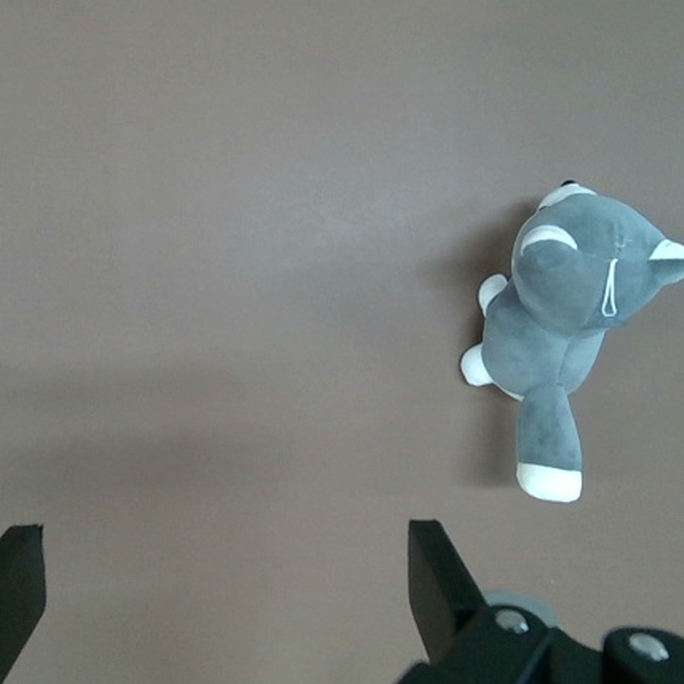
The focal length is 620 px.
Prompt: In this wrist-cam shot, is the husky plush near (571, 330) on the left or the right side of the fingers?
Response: Pretty sure it's right.

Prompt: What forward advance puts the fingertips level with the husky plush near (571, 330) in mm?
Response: About 348 mm.

